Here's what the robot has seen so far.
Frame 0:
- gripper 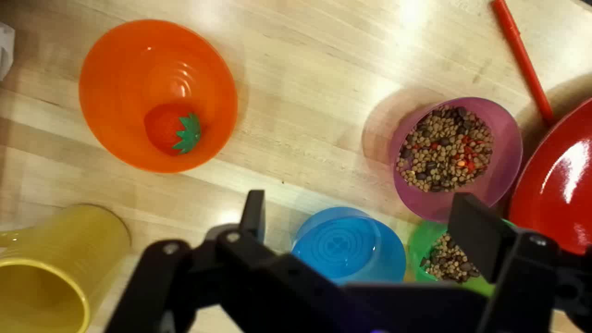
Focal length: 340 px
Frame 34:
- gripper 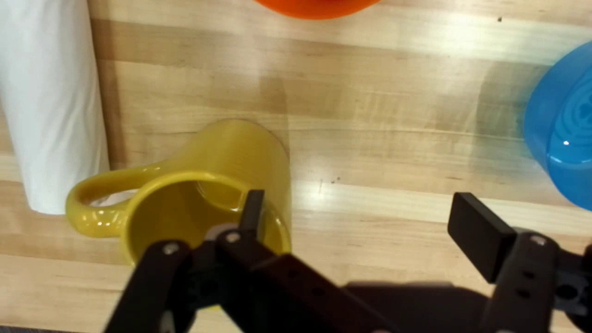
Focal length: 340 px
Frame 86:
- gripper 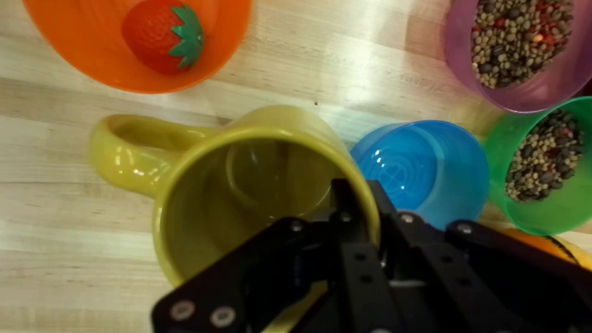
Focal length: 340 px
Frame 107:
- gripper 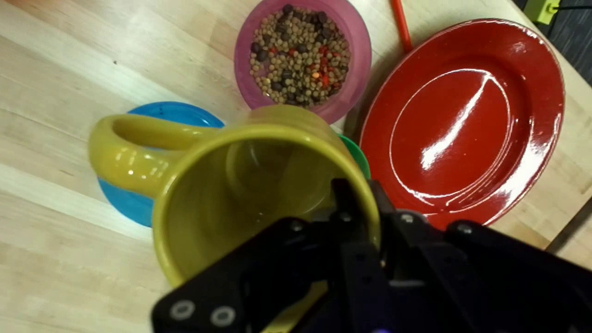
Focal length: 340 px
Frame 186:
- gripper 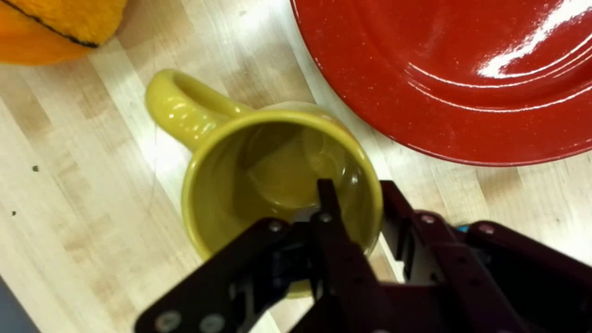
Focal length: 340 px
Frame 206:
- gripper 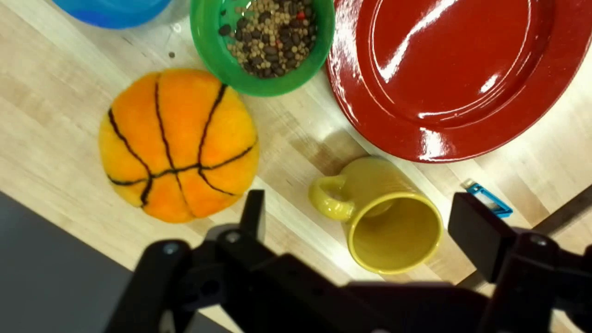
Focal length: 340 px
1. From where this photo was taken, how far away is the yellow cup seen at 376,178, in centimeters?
~32.8 cm
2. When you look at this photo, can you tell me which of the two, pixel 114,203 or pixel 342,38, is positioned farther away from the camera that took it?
pixel 114,203
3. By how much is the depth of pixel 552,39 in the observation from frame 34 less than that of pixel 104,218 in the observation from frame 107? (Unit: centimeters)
11.8 cm
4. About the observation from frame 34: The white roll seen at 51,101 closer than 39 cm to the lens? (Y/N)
Y
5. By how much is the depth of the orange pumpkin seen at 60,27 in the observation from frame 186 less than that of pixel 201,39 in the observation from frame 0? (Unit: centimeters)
10.2 cm
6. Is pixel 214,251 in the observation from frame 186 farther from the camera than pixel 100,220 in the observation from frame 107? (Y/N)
N
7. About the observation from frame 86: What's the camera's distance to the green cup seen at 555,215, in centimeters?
~30.7 cm
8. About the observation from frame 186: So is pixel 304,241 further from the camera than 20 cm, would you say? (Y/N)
N
